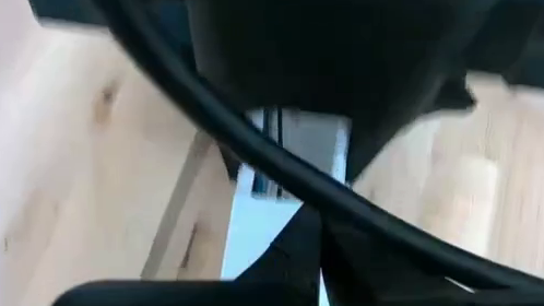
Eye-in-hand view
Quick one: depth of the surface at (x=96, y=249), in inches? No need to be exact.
7 in

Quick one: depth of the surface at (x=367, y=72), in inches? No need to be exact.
3 in

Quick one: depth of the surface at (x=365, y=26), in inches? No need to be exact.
2 in

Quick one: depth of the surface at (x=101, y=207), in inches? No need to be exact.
7 in

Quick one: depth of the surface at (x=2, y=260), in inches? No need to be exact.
7 in

